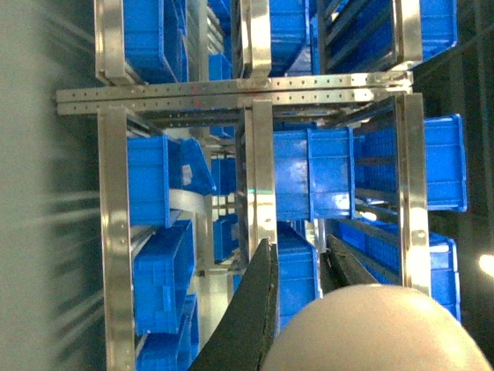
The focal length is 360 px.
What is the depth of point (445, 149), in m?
1.293
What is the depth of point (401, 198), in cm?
130.0
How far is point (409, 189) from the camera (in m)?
1.281
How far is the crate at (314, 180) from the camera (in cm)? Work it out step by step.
Actual span: about 32.7 cm
Edge pixels: (312, 129), (316, 217)
Span in the image = sqrt((316 - 312)^2 + (217 - 129)^2) = 88 px
Distance = focal length * actual span / span in the image = 360 * 32.7 / 88 = 133.8 cm
